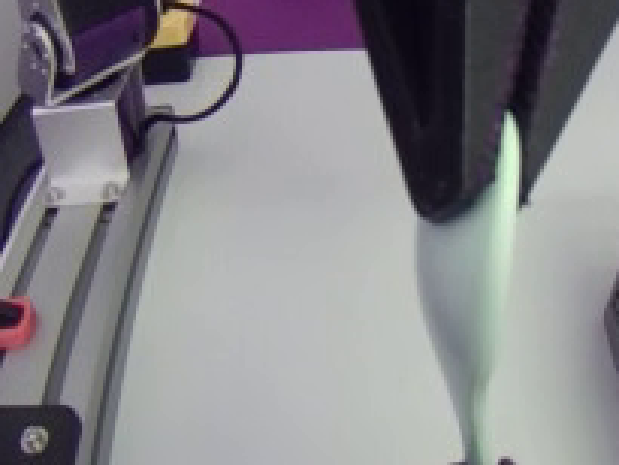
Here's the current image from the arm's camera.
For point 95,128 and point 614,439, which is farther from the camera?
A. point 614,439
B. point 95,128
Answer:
B.
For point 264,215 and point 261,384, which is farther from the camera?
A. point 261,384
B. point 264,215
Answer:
B.
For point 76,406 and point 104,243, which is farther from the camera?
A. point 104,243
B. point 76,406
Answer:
A.
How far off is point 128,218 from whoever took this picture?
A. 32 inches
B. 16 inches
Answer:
B.
